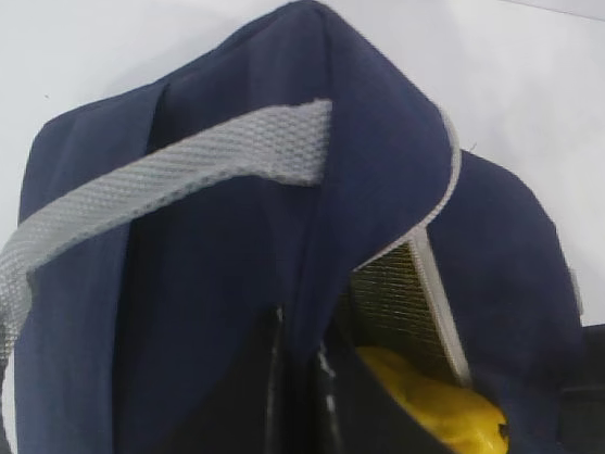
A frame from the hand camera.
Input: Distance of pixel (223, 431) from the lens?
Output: 7.3cm
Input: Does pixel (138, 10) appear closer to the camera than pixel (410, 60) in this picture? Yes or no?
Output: Yes
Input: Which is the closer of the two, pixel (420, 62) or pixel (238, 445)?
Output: Pixel (238, 445)
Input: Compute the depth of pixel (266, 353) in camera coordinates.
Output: 9.5cm
